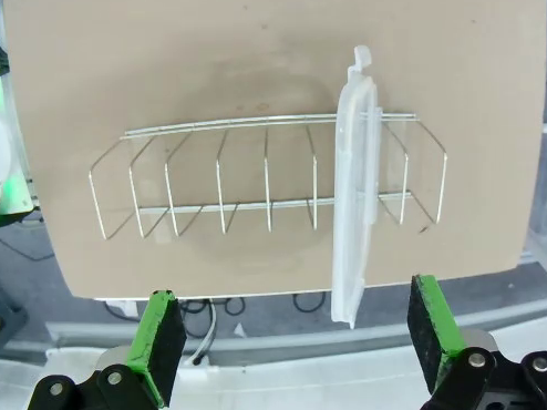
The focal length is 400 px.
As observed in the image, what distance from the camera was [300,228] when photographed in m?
0.44

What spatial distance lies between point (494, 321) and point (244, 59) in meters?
1.74

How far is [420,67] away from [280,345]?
149.9cm

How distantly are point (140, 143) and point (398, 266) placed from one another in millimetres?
323

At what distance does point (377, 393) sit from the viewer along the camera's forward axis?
1397mm

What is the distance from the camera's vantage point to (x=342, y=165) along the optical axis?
23.6 centimetres

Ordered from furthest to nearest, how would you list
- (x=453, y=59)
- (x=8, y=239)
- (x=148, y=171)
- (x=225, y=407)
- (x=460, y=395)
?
(x=8, y=239)
(x=225, y=407)
(x=148, y=171)
(x=453, y=59)
(x=460, y=395)

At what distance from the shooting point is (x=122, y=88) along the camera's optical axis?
0.38 meters

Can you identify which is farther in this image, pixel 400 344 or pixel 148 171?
pixel 400 344

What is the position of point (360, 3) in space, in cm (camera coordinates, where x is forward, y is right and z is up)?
(34.4, 8.0, 19.1)

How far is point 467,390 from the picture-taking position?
7.8cm

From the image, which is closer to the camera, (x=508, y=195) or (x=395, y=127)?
(x=395, y=127)

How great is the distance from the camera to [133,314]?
1.65 m

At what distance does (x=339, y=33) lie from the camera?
35.7 centimetres

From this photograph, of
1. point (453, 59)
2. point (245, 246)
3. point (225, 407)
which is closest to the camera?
point (453, 59)

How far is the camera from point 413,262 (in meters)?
0.46

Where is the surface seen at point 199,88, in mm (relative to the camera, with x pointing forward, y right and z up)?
(381, -73, 114)

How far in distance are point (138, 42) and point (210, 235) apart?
220mm

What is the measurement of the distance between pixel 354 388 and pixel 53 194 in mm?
1369

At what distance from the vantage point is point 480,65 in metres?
0.36

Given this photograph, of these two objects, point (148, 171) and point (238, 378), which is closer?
point (148, 171)

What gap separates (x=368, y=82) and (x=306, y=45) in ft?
0.35

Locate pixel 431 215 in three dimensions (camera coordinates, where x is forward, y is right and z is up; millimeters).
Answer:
(433, 178, -12)
